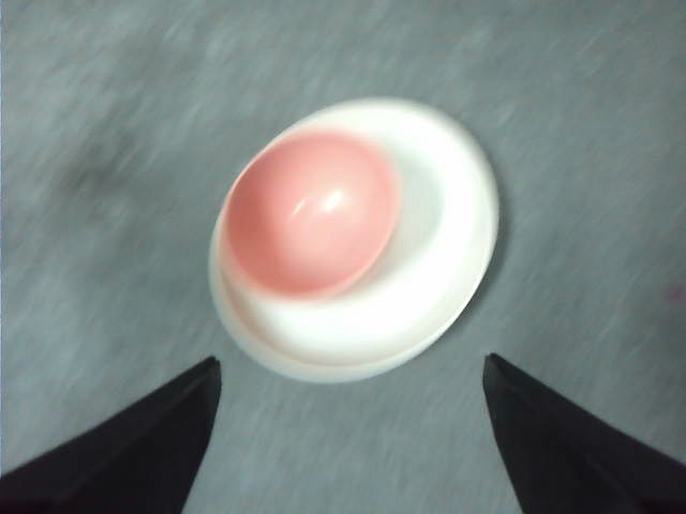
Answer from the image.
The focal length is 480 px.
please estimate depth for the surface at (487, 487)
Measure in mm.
276
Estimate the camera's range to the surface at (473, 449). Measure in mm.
286
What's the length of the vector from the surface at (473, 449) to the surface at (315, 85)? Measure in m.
0.326
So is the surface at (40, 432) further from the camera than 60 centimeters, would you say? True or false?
False.
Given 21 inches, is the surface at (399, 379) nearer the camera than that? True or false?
True.
